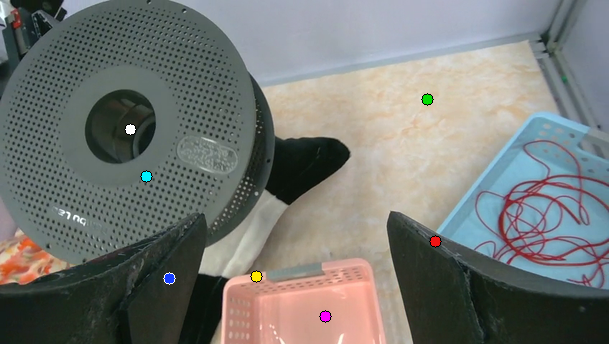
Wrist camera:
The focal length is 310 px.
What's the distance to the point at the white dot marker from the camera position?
25.2 centimetres

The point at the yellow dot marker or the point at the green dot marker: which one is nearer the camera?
the point at the yellow dot marker

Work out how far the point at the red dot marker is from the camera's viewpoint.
10.2 centimetres

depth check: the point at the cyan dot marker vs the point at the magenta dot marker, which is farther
the point at the magenta dot marker

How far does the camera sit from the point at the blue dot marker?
10.6 centimetres

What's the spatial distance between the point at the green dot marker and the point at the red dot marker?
54.8 centimetres

